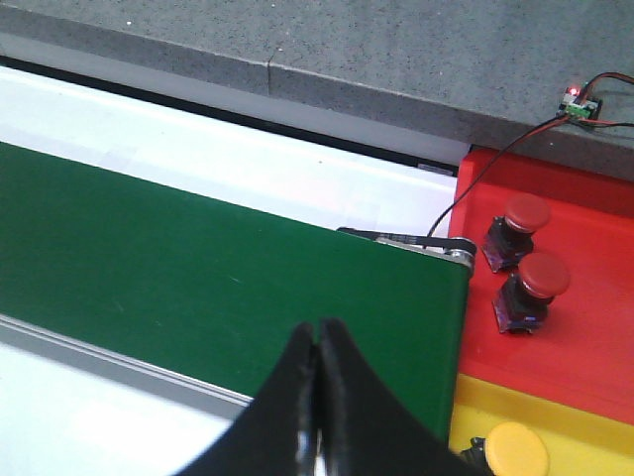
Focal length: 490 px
To move the red tray at pixel column 576, row 362 toward the frame edge it is already nearest, should the wrist yaw left or right?
=> left
If the photo were flipped vertically, which side would the yellow button at pixel column 516, row 451 be on, right or left?
=> right
To close up the packing gap between the gripper and the yellow button at pixel column 516, row 451, which direction should the yellow button at pixel column 516, row 451 be pushed, as seen from the camera, left or right?
=> left
